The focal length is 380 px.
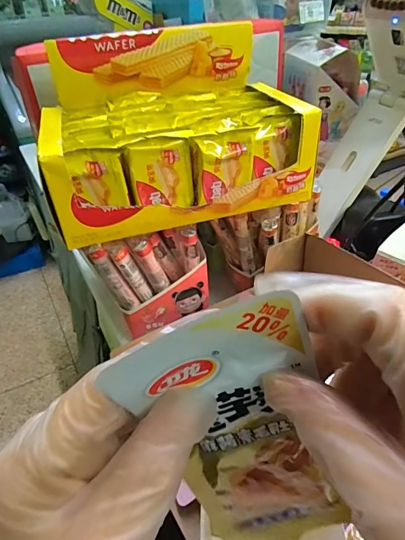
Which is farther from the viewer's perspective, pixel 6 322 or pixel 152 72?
pixel 6 322

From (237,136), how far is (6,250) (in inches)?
76.11

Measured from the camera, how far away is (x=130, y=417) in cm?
13.9

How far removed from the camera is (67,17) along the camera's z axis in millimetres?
1855

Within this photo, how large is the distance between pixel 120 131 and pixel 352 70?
0.39m

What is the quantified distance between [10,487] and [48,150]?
0.28 metres

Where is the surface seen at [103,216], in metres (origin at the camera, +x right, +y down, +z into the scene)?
(-0.094, -0.051, 0.364)

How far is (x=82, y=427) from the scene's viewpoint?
12.4 centimetres

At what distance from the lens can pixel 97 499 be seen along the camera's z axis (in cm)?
12.5

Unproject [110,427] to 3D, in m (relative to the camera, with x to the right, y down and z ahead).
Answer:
(-0.031, 0.053, 0.130)

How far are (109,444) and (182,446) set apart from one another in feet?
0.08

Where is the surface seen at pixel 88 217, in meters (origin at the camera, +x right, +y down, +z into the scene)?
(-0.107, -0.049, 0.361)

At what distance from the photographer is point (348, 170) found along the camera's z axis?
54.9 cm

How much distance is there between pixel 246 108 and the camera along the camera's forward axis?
41.8 centimetres

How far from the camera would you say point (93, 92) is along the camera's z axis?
429mm

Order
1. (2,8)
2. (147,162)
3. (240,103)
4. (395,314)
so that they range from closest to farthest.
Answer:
(395,314)
(147,162)
(240,103)
(2,8)

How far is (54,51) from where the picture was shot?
38.7cm

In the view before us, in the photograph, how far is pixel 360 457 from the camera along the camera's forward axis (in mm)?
110

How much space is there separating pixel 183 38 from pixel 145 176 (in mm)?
182

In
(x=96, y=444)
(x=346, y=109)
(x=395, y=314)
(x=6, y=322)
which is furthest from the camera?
(x=6, y=322)

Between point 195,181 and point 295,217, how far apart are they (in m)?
0.16

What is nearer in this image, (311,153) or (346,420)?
(346,420)

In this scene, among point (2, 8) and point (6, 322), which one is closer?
point (2, 8)
